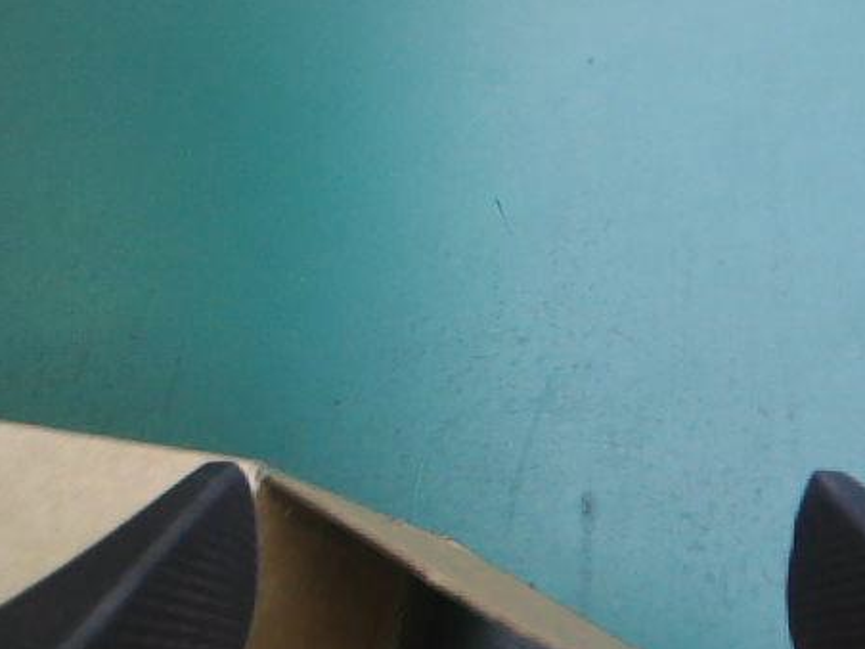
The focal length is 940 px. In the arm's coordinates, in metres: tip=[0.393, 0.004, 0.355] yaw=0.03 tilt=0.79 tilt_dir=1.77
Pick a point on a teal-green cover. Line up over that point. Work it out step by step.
Teal-green cover: at (546, 209)
Spot straight below the gripper: (626, 646)
Offset right in the picture ≈ -0.030 m
Offset up in the picture ≈ 0.190 m
Picture right, in the arm's axes = (cos(yaw), sin(yaw)) = (cos(0.03), sin(0.03)) = (1.000, 0.030)
Picture up, in the arm's axes = (-sin(yaw), cos(yaw)) = (-0.030, 1.000)
Move = offset right * picture right + offset up * picture up = -0.030 * (1.000, 0.030) + 0.190 * (-0.030, 1.000) = (-0.036, 0.189) m
New position = tip + move = (0.393, 0.004) + (-0.036, 0.189) = (0.357, 0.193) m
Length of the move = sqrt((-0.036)^2 + 0.189^2) = 0.192 m
Lined up before moving (within 0.02 m)? 0.192 >= 0.02, so no
